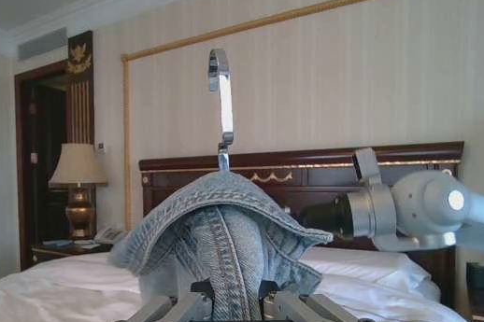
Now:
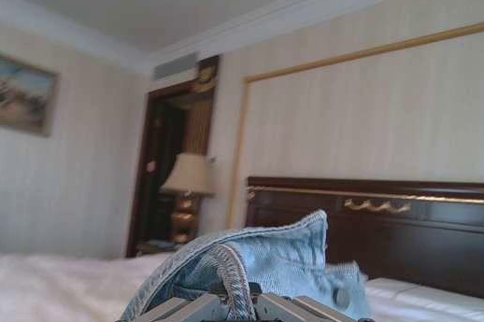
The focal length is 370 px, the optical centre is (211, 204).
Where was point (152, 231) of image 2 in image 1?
[46, 231]
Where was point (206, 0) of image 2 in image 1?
out of view
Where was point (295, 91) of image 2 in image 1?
[175, 68]
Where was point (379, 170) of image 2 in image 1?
[263, 143]
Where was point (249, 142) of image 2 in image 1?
[135, 124]
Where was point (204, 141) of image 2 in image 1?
[88, 126]
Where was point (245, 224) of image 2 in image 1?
[144, 209]
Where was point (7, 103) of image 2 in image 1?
out of view
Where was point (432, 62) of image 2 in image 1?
[297, 37]
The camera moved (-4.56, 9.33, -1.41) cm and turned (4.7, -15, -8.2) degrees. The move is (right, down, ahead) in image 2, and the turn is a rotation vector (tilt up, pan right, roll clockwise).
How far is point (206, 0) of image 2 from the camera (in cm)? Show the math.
In image 1: out of view, so can't triangulate
Depth ≈ 280.2 cm
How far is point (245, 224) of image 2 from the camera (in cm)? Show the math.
In image 1: (144, 209)
Lens distortion: small
Without the rotation = (144, 209) rotated by (-4.7, 15, 8.2) degrees = (239, 237)
Shift in y = 237 - 224 = 13 px
Pixels from centre = 237 - 204 = 33 px
Depth = (focal length · move down - pixels from centre · move ahead) / shift = (370 · 9.33 - 33 · (-1.41)) / 13 = (3452.1 - (-46.53)) / 13 = 3498.63 / 13 = 269.1 cm
